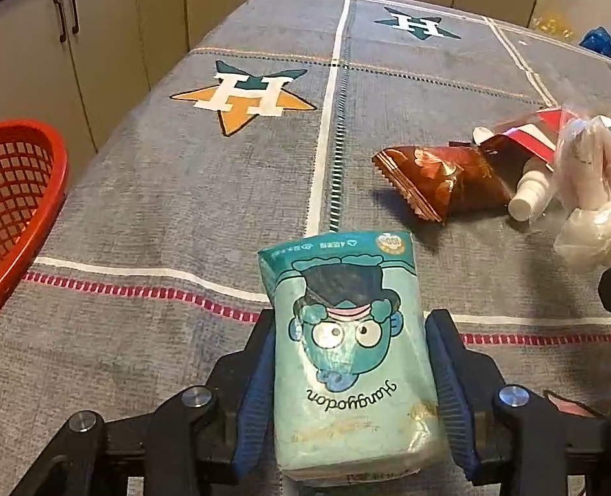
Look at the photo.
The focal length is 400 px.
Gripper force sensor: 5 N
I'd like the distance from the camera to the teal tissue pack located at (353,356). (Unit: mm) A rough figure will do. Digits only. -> 101
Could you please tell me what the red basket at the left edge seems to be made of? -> Red plastic, it seems.
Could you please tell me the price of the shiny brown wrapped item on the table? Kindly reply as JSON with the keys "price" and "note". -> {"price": null, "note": "I'm sorry, but the price can't be told from the photo."}
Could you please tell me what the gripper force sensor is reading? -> The gripper force sensor is reading 5 N.
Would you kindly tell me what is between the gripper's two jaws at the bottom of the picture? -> It is a light teal soft pack with a cartoon character printed on it.
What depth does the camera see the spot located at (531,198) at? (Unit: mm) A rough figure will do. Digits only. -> 186
